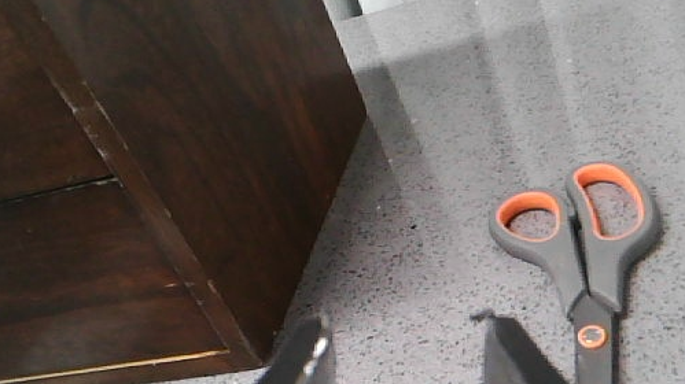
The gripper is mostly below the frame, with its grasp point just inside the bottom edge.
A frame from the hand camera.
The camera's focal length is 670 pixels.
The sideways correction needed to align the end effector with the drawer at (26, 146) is 0.140 m to the left.
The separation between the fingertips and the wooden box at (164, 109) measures 0.202 m.
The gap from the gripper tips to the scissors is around 0.193 m.
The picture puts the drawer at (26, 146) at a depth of 0.250 m.
